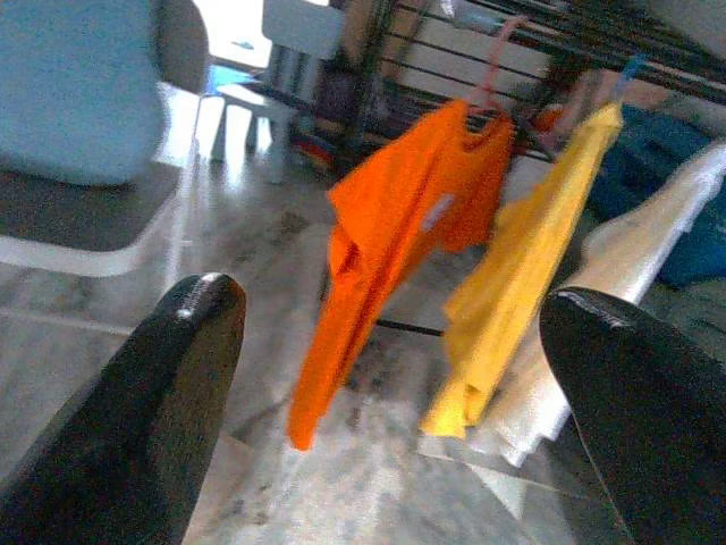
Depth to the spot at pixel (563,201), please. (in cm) 65.5 cm
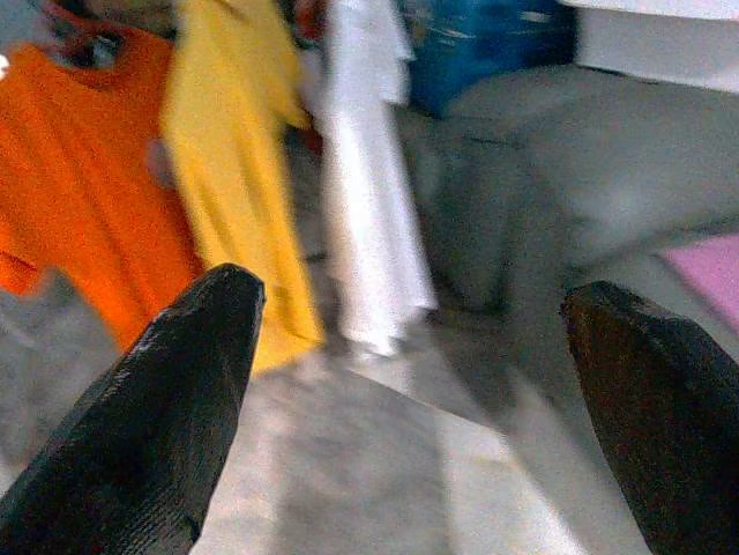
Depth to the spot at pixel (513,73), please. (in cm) 92.6 cm
